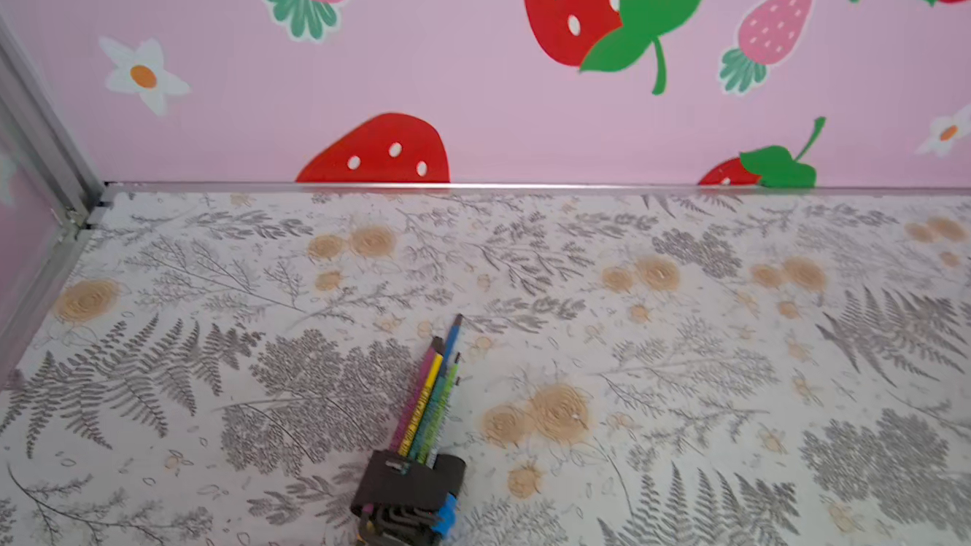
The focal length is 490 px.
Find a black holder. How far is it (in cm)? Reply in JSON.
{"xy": [407, 493], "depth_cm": 28.0}
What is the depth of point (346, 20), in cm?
40.6
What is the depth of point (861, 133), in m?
0.547
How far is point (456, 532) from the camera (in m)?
0.293
